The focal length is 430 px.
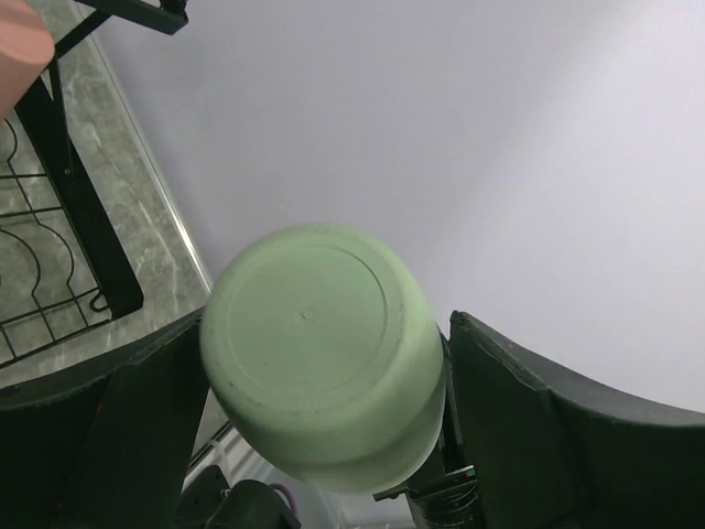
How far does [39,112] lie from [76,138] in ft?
0.305

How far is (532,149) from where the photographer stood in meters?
0.504

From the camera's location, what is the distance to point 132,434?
92mm

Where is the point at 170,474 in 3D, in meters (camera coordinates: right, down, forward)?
(-0.047, 0.054, 0.111)

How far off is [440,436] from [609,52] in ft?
1.554

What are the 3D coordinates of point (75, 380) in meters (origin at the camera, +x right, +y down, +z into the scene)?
(-0.054, 0.022, 0.083)

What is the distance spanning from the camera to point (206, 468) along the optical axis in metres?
0.509

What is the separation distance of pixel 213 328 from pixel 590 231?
1.727ft

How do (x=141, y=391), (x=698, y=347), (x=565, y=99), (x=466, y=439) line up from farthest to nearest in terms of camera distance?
(x=698, y=347), (x=565, y=99), (x=466, y=439), (x=141, y=391)

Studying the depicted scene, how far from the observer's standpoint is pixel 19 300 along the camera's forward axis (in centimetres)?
39.4

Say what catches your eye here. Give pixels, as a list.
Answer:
- pink cup [17, 45]

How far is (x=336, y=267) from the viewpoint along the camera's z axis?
0.106 meters

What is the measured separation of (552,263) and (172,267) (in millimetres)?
493

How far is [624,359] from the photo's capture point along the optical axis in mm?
548

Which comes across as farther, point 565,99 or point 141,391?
point 565,99

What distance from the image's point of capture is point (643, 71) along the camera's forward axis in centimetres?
46.0

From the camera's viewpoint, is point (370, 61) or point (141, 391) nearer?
point (141, 391)

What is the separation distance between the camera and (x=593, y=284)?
0.532 m
